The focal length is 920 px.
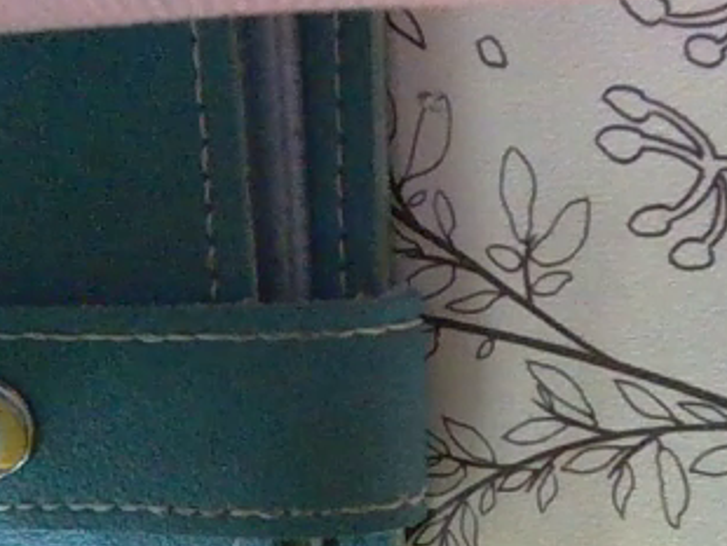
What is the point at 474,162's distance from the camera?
0.082 meters

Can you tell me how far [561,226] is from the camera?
7.8 centimetres

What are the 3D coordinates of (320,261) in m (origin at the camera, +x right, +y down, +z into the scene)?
(-0.004, -0.001, 0.079)

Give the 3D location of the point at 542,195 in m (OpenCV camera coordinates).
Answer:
(0.015, -0.006, 0.079)

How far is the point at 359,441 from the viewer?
75mm

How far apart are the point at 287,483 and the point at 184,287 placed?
1.9cm

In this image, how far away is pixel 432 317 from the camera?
0.281 ft

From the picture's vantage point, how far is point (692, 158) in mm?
73

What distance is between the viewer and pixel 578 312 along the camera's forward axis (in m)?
0.079

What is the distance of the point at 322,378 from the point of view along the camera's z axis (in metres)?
0.075

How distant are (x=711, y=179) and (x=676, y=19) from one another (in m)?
0.013

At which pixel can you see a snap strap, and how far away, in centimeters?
[45,390], 7.8 centimeters

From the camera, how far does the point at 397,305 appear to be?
7.5 cm

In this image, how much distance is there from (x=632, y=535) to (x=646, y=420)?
0.011 meters

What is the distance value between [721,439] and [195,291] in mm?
45
